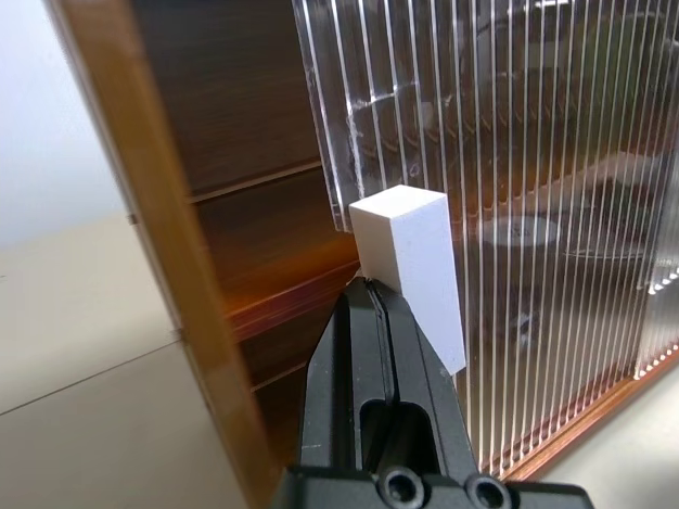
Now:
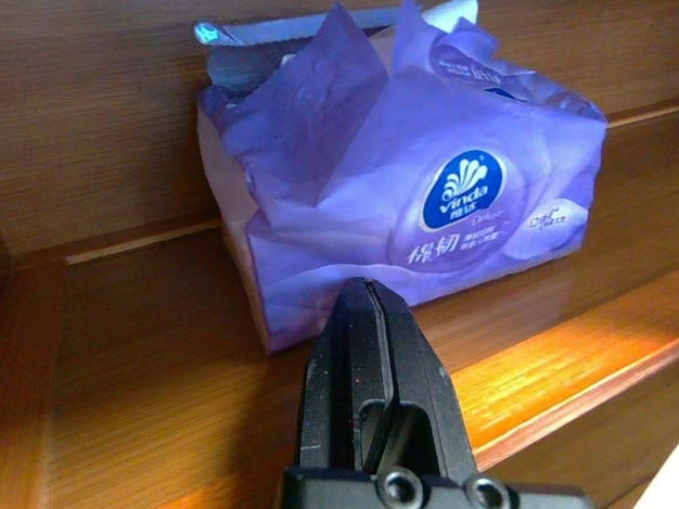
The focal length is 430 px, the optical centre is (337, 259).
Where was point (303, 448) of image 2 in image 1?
on the gripper
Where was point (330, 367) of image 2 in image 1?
on the gripper
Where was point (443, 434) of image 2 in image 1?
on the gripper
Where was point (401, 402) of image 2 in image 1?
on the gripper
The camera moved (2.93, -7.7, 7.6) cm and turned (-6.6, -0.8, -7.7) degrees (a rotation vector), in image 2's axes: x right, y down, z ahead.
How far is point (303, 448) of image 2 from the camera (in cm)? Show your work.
Match in image 1: it moves with the camera, so can't triangulate
Depth by eye: about 6.4 cm
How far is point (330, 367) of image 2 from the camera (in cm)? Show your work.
Match in image 1: it moves with the camera, so can't triangulate
Depth by eye: about 7.8 cm
